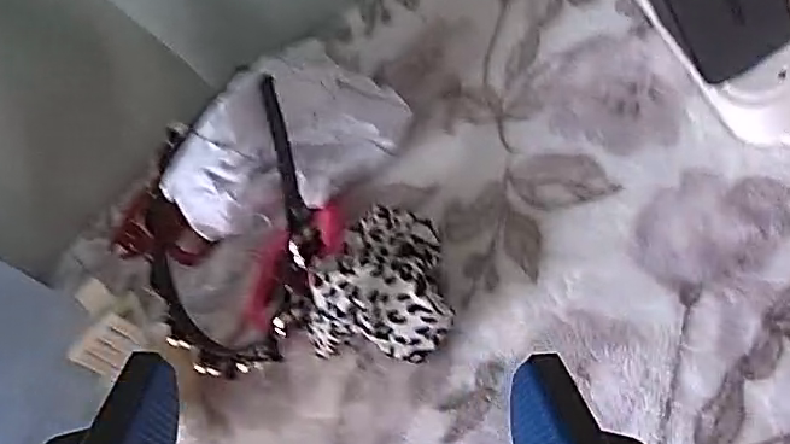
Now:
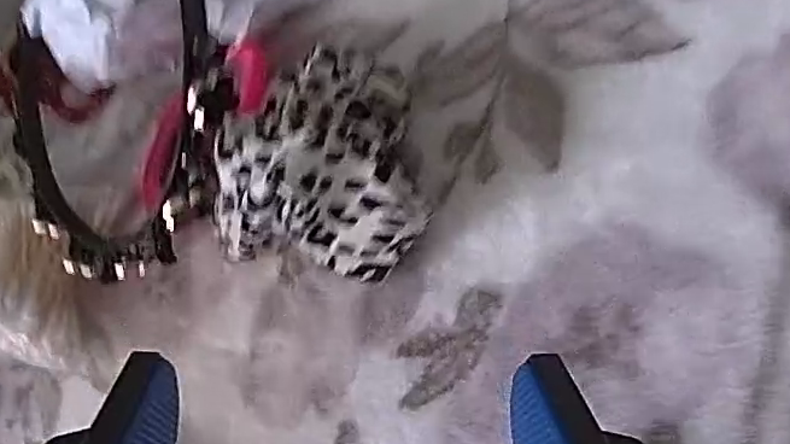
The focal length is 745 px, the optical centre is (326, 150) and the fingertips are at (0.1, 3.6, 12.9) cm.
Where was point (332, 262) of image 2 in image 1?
[391, 351]
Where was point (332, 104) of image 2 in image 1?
[387, 245]
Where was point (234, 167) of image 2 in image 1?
[325, 291]
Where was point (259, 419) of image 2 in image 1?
out of view
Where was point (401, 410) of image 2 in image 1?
out of view
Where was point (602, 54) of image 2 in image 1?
[566, 200]
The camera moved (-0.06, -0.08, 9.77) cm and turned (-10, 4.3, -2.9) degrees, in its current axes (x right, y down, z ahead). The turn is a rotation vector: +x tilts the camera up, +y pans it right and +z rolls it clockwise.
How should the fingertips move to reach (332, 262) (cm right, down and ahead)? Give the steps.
In image 1: (391, 351)
Lens distortion: too large to triangulate
Estimated depth ≈ 18.8 cm
Right of the camera = (x - centre x) * depth / focal length = (332 - 326) * 18.8 / 745 = 0.2 cm
Down from the camera = (y - centre y) * depth / focal length = (262 - 150) * 18.8 / 745 = 2.8 cm
From the fingertips = (right, down, depth) - fingertips = (0.2, 2.8, 18.8) - (0.1, 3.6, 12.9) = (0.1, -0.8, 5.9) cm
Would closing now pinch that exact spot? no
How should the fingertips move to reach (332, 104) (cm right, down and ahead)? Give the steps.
In image 1: (387, 245)
Lens distortion: too large to triangulate
Estimated depth ≈ 18.9 cm
Right of the camera = (x - centre x) * depth / focal length = (332 - 326) * 18.9 / 745 = 0.2 cm
Down from the camera = (y - centre y) * depth / focal length = (104 - 150) * 18.9 / 745 = -1.2 cm
From the fingertips = (right, down, depth) - fingertips = (0.2, -1.2, 18.9) - (0.1, 3.6, 12.9) = (0.1, -4.8, 6.0) cm
Would closing now pinch that exact spot? no
